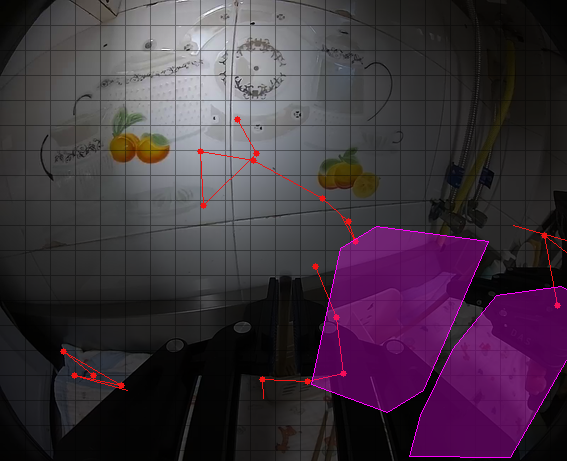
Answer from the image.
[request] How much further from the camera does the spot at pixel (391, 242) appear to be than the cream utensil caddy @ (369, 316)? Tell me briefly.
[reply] Approximately 8.6 cm.
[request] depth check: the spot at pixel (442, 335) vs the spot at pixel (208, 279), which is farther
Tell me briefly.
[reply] Farther: the spot at pixel (442, 335)
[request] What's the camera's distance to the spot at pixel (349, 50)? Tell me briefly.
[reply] 17.5 cm, roughly.
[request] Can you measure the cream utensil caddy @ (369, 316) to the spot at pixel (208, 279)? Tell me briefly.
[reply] About 23.0 cm.
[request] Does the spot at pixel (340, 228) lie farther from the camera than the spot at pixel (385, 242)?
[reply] nope
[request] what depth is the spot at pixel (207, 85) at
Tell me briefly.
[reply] The depth is 15.8 cm.
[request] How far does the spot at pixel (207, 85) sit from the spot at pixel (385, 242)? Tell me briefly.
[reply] Roughly 35.5 cm.
